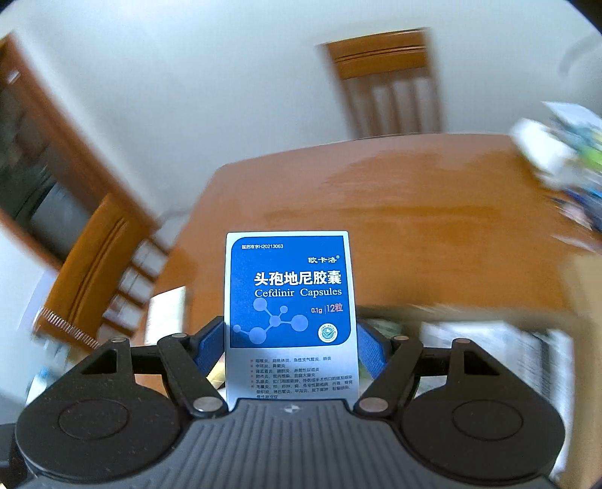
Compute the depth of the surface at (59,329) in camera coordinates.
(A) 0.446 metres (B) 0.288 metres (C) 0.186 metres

A

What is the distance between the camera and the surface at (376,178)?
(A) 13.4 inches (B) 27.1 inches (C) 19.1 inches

C

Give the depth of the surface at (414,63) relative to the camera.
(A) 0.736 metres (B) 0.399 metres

A

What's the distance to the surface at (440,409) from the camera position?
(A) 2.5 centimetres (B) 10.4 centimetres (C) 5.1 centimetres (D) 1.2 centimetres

C

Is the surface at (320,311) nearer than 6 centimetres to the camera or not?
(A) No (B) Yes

A

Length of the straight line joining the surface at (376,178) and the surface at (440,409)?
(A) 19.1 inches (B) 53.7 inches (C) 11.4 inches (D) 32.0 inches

A

